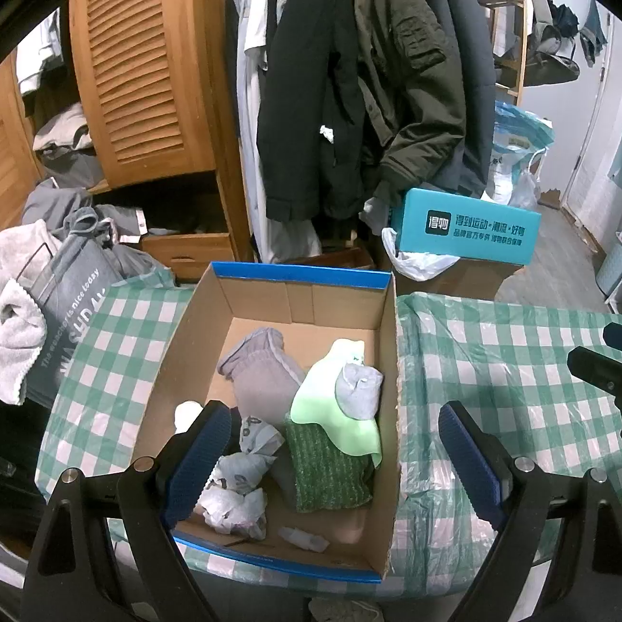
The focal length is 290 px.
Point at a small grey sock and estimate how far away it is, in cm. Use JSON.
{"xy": [357, 385], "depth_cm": 31.0}
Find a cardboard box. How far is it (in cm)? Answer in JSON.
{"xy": [439, 223], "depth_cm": 55.1}
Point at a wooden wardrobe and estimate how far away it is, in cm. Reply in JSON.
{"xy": [166, 137], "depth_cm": 52.8}
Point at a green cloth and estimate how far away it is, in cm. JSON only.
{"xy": [330, 478], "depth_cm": 25.7}
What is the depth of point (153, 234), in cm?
81.8
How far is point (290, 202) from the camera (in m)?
0.576
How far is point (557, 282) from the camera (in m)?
1.029
